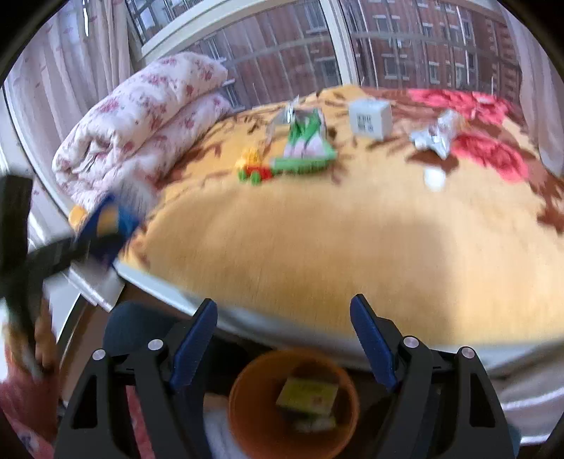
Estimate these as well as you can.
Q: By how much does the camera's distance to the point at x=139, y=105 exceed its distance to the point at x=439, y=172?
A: 11.8 cm
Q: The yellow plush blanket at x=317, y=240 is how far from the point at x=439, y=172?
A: 20.8 cm
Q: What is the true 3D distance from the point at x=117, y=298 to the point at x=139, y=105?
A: 106.8 cm
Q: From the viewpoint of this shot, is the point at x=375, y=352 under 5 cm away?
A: No
